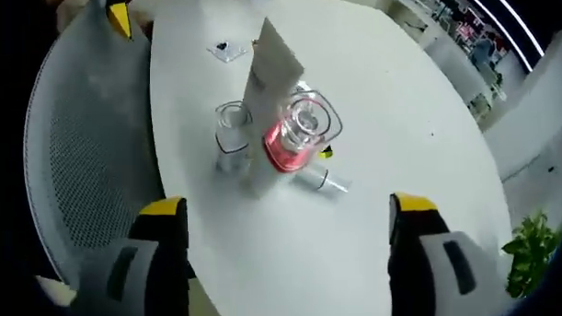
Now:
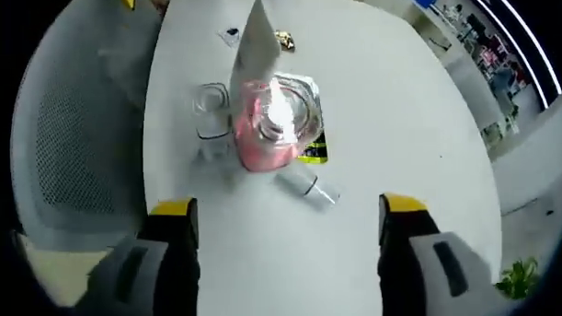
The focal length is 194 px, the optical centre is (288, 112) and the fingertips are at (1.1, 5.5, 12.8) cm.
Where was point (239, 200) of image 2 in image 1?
[262, 203]
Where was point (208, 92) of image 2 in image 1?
[230, 110]
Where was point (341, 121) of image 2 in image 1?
[344, 118]
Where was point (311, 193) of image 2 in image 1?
[324, 186]
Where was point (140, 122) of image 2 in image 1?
[149, 145]
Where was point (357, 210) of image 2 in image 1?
[367, 195]
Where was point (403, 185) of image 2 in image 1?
[404, 169]
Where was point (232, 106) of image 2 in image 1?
[255, 120]
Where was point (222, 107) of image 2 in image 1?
[245, 122]
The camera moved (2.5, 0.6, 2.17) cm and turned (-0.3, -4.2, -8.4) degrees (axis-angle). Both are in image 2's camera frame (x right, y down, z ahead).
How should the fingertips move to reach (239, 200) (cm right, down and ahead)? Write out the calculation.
In image 1: (262, 203)
Lens distortion: small
With the camera's turn undone = (262, 203) rotated by (0.3, 4.2, 8.4) degrees = (264, 197)
Disparity in x = 264 - 239 = 25 px
Pixels from centre = 264 - 288 = -24 px
Depth = (focal length × move right - pixels from centre × move ahead) / disparity = (194 × 2.5 - (-24) × 2.17) / 25 = (485 - (-52.08)) / 25 = 537.08 / 25 = 21.5 cm
Right of the camera ≈ -6.0 cm
Down from the camera ≈ 10.7 cm
Offset = (right, down, depth) - fingertips = (-6.0, 10.7, 21.5) - (1.1, 5.5, 12.8) = (-7.1, 5.2, 8.7) cm
Between the fingers? no
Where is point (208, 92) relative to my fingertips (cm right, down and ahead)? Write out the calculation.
In image 1: (230, 110)
Lens distortion: too large to triangulate
Depth ≈ 13.8 cm
Right of the camera ≈ -6.1 cm
Down from the camera ≈ -1.5 cm
Offset = (right, down, depth) - fingertips = (-6.1, -1.5, 13.8) - (1.1, 5.5, 12.8) = (-7.2, -7.0, 1.0) cm
Between the fingers? no
